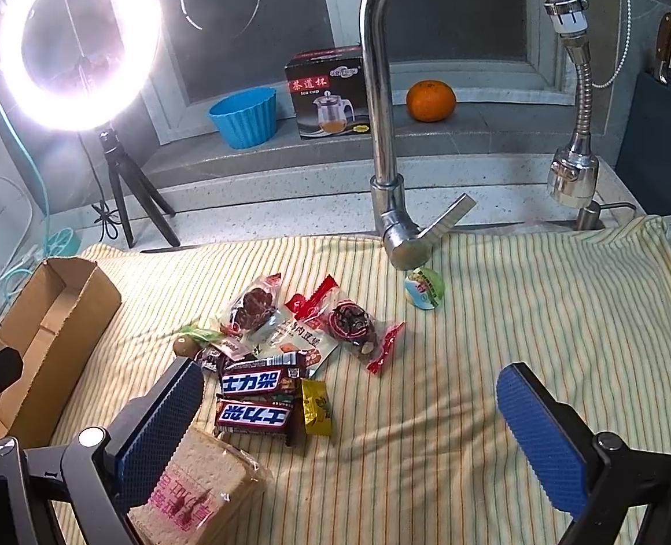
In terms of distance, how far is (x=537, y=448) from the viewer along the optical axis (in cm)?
7.4

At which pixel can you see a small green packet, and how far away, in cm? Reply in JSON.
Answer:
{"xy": [424, 289], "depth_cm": 32.0}

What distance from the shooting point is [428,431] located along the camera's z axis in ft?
0.812

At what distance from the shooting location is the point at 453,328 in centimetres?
30.4

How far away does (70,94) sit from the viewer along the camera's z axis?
33.7cm

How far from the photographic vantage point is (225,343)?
0.321 metres

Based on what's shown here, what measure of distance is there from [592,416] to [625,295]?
0.446ft

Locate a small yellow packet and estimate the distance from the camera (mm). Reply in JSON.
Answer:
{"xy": [317, 408], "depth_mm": 259}

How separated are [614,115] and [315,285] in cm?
50.4

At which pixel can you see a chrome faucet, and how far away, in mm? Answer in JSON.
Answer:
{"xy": [387, 127], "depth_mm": 306}

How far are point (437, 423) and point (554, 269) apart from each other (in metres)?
0.199

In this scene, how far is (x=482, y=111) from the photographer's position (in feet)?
1.591

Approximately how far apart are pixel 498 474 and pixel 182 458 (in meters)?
0.234

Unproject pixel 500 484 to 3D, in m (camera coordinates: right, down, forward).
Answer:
(0.118, 0.156, 0.206)

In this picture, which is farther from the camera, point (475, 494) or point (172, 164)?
point (172, 164)

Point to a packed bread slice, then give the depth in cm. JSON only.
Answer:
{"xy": [196, 503], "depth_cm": 20.1}

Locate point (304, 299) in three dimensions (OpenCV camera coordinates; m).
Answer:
(-0.030, 0.026, 0.347)

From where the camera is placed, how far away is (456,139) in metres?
0.457

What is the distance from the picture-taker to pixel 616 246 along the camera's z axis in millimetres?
316

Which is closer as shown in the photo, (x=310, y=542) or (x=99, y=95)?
(x=310, y=542)

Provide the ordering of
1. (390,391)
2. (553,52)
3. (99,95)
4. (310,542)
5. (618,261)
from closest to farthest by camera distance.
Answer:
(310,542) → (390,391) → (618,261) → (99,95) → (553,52)
